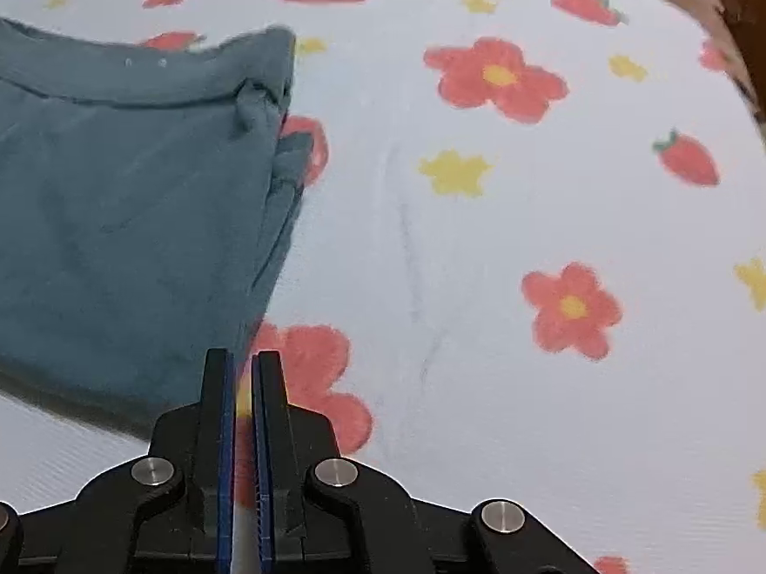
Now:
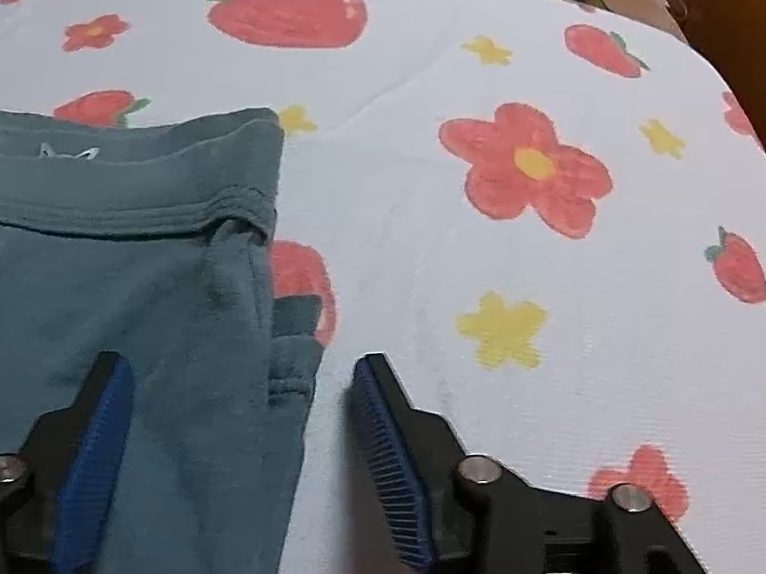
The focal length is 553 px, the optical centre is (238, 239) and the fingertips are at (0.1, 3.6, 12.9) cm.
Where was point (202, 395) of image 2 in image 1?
[224, 184]
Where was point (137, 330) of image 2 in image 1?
[187, 155]
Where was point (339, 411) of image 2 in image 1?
[322, 212]
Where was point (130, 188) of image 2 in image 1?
[186, 77]
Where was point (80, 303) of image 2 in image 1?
[150, 143]
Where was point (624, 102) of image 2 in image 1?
[596, 41]
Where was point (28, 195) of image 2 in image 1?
[113, 86]
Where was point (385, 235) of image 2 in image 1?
[371, 113]
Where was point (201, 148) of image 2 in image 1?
[236, 48]
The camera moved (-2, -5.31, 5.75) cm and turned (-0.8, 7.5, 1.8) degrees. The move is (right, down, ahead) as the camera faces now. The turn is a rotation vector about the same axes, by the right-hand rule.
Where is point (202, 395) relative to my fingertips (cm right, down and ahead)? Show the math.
Same point in image 1: (224, 184)
Lens distortion: small
Corrected for the turn = (224, 184) rotated by (0.8, -7.5, -1.8) degrees = (149, 177)
Shift in y = 177 - 395 = -218 px
Pixels from centre = 177 - 239 = -62 px
Depth = (focal length · move down - pixels from centre · move ahead) / shift = (553 · (-5.31) - (-62) · 5.75) / (-218) = (-2936.43 - (-356.5)) / (-218) = -2579.93 / (-218) = 11.8 cm
Right of the camera = (x - centre x) · depth / focal length = (202 - 238) · 11.8 / 553 = -0.8 cm
Down from the camera = (y - centre y) · depth / focal length = (395 - 239) · 11.8 / 553 = 3.3 cm
From the fingertips = (right, down, depth) - fingertips = (-0.8, 3.3, 11.8) - (0.1, 3.6, 12.9) = (-0.9, -0.3, -1.1) cm
If I closed now, would that point be between the fingertips? yes
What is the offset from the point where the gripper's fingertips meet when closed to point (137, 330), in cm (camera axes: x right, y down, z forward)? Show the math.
Same point in image 1: (187, 155)
Lens distortion: small
Corrected for the turn = (187, 155) rotated by (0.8, -7.5, -1.8) degrees = (110, 148)
Shift in y = 148 - 330 = -182 px
Pixels from centre = 148 - 239 = -91 px
Depth = (focal length · move down - pixels from centre · move ahead) / shift = (553 · (-5.31) - (-91) · 5.75) / (-182) = (-2936.43 - (-523.25)) / (-182) = -2413.18 / (-182) = 13.3 cm
Right of the camera = (x - centre x) · depth / focal length = (137 - 238) · 13.3 / 553 = -2.4 cm
Down from the camera = (y - centre y) · depth / focal length = (330 - 239) · 13.3 / 553 = 2.2 cm
From the fingertips = (right, down, depth) - fingertips = (-2.4, 2.2, 13.3) - (0.1, 3.6, 12.9) = (-2.5, -1.4, 0.4) cm
If I closed now, would that point be between the fingertips? maybe
